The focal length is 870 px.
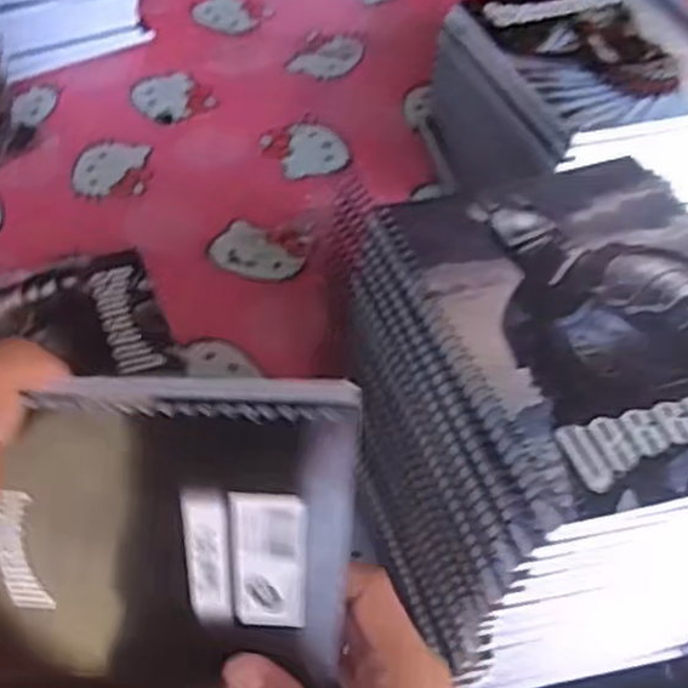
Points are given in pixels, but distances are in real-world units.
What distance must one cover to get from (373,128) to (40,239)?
0.339 m

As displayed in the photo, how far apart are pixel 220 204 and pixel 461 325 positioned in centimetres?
43.6

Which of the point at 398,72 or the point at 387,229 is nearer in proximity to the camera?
the point at 387,229

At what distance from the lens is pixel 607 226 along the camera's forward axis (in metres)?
0.478

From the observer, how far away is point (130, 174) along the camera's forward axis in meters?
0.821

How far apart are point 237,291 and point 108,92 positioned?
1.029 feet

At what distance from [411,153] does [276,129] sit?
0.133 m

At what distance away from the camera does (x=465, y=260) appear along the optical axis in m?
0.449

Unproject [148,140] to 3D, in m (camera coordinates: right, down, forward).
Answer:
(-0.191, -0.192, 0.862)

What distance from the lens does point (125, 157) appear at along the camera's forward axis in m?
0.834

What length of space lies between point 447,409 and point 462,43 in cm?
46.6

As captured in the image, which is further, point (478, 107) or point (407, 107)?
point (407, 107)

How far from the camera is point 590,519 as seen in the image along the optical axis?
352mm

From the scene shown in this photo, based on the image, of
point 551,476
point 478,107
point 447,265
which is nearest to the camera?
point 551,476

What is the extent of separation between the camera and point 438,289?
1.427 ft

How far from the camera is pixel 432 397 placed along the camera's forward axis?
0.422m

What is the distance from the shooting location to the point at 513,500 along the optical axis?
1.198ft

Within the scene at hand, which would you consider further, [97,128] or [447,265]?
[97,128]

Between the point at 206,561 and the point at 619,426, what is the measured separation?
18.4 cm

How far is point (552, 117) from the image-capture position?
2.302ft

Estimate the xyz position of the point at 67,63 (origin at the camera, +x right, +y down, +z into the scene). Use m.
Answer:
(-0.292, -0.288, 0.937)

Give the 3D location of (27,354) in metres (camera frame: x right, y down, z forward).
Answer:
(-0.097, 0.003, 0.259)

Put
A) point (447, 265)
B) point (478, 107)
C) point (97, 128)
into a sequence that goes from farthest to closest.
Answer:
point (97, 128)
point (478, 107)
point (447, 265)
